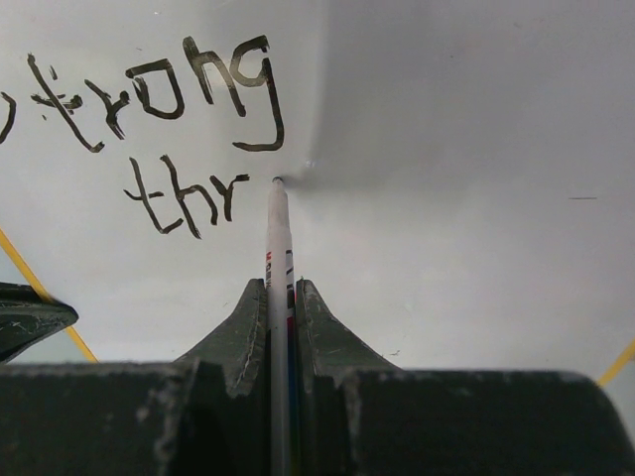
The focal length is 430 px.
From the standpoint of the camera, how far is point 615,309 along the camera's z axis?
23.6 centimetres

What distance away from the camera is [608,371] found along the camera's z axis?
0.897ft

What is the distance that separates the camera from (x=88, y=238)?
0.689 feet

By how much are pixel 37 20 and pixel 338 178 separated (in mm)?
125

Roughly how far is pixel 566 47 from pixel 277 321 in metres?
0.134

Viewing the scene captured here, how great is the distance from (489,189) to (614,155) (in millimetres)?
47

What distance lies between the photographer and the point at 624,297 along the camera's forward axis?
229 mm

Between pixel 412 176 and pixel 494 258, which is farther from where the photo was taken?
pixel 494 258

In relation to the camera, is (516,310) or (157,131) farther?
(516,310)

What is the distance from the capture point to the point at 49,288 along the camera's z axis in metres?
0.236

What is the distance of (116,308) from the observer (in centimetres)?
24.8

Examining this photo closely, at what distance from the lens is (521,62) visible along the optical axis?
0.499 ft

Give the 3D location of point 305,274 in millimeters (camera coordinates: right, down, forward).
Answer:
(-7, 19, 226)

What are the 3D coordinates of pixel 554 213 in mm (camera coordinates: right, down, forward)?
(104, -11, 196)

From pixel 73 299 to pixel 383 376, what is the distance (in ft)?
0.850

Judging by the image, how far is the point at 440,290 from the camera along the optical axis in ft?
0.760

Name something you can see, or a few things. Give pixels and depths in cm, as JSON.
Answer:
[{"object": "white marker", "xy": [278, 238], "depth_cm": 15.0}]

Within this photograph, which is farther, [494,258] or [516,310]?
[516,310]
